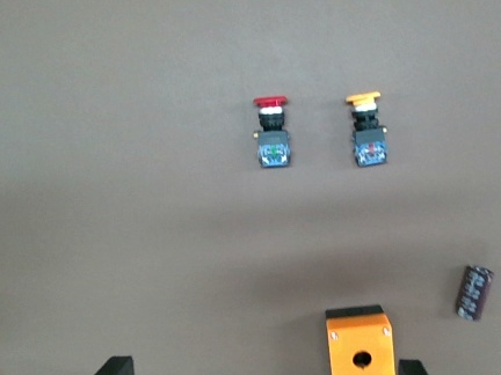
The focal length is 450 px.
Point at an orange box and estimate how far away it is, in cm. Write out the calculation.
Pixel: (360, 330)
Endpoints: (330, 352), (392, 346)
Span in the image = sqrt((392 - 330)^2 + (352 - 346)^2) = 62 px
Actual span ≈ 7.0 cm
Depth = focal length * actual span / span in the image = 450 * 7.0 / 62 = 50.8 cm
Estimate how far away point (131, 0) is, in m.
0.502
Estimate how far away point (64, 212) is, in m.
0.543
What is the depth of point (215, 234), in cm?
54.8
